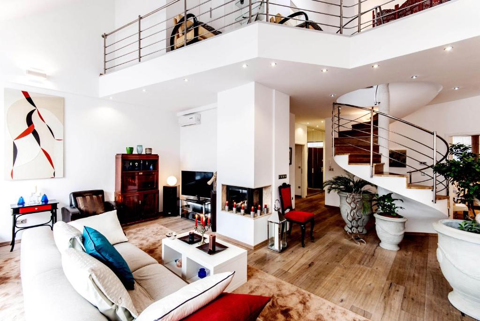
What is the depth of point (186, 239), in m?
2.873
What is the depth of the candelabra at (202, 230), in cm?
268.8
